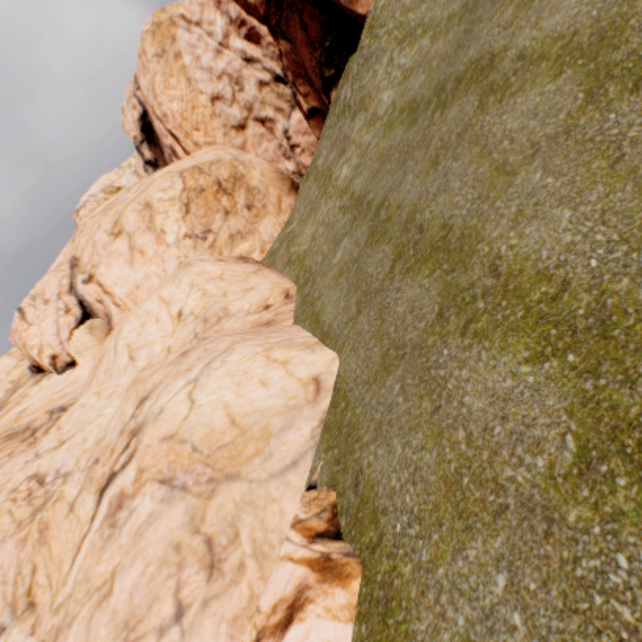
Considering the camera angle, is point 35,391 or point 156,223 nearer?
point 156,223

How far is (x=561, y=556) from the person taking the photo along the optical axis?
3342mm

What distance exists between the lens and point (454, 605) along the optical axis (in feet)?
12.9

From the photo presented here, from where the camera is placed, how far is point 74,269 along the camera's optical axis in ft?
106

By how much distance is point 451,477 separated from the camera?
465 centimetres

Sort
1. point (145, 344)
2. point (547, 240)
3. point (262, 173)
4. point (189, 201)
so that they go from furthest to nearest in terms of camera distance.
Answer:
point (262, 173) > point (189, 201) > point (145, 344) > point (547, 240)

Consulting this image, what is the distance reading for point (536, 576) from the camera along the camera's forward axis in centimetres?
344

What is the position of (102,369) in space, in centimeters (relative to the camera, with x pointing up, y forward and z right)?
(-180, 1946, -817)

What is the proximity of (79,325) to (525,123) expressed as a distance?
105 feet

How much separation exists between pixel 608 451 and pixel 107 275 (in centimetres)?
3097

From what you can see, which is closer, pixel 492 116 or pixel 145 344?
pixel 492 116

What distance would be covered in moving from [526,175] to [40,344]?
34.5 meters

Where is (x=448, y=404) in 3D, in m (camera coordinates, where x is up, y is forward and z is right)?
(-0.87, 5.23, 1.34)

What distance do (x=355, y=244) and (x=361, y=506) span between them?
8.29 m

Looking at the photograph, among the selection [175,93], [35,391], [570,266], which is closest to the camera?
[570,266]

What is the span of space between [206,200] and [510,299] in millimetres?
23795

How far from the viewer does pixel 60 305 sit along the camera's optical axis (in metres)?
32.5

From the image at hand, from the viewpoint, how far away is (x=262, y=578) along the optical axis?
7.31 m

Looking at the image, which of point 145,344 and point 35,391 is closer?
point 145,344

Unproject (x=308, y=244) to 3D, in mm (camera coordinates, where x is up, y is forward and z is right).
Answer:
(2956, 19114, -448)

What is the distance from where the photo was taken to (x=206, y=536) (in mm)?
8204

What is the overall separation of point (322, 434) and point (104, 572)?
14.2ft

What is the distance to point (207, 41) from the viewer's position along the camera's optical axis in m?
56.6
